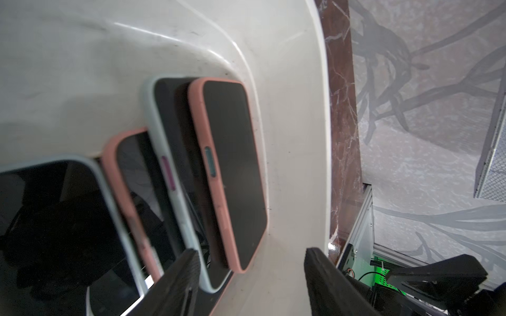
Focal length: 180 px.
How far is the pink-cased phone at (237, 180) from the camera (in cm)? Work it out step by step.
Physical span ≈ 14.3 cm
Edge pixels: (212, 77), (255, 254)
Apparent span = √((255 - 212)² + (254 - 77)²) = 182 px
Distance from the camera = focal length × physical span / apparent span = 180 × 14.3 / 182 = 14.1 cm
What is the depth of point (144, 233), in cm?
10.3
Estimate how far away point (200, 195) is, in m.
0.120
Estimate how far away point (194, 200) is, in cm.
11.7
